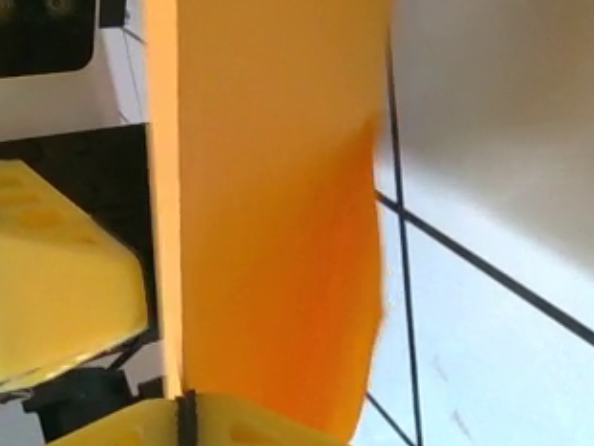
Input: Estimate how far from the lens the spot at pixel <587, 69> is.
A. 0.075 m
B. 0.157 m
Output: B.
Input: Estimate how far from the lens the spot at pixel <435, 77> is.
A. 0.088 m
B. 0.206 m
C. 0.135 m
Output: B.
Input: Estimate how far from the lens the spot at pixel <562, 161> is.
A. 1.001 m
B. 0.173 m
C. 0.311 m
D. 0.558 m
Output: B.
